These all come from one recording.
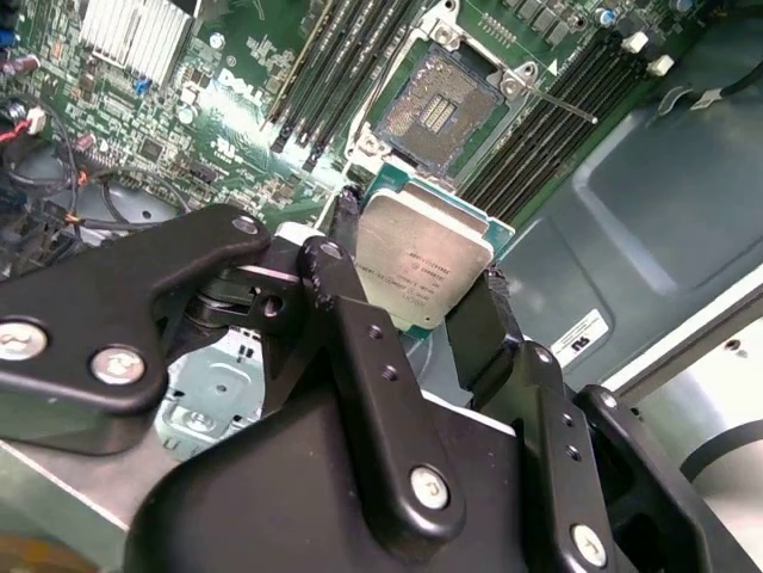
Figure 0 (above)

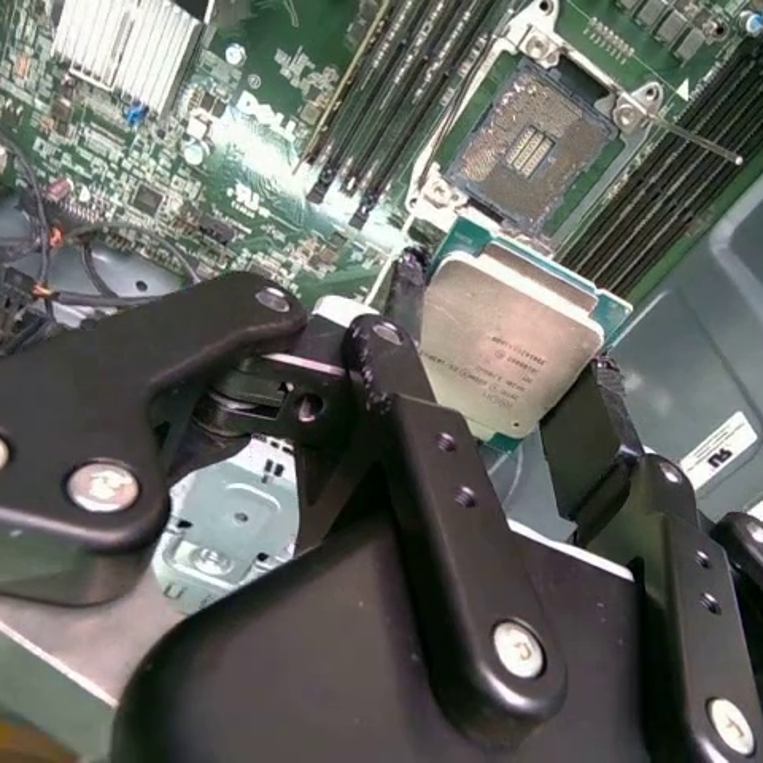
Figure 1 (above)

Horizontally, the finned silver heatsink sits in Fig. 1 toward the left.
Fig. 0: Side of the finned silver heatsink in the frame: left.
